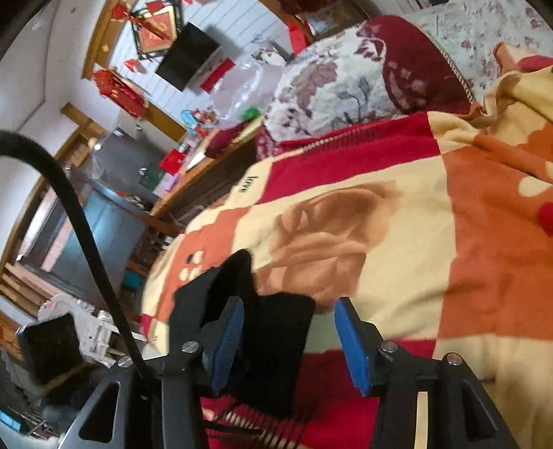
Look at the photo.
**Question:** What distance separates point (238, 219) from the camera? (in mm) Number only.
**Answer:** 398

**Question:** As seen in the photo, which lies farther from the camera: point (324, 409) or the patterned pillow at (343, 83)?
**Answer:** patterned pillow at (343, 83)

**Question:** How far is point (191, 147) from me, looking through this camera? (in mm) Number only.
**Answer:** 1833

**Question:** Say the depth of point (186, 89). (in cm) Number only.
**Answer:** 202.4

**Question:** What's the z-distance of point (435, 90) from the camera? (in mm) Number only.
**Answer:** 261

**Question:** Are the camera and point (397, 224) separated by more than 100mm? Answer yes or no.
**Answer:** yes

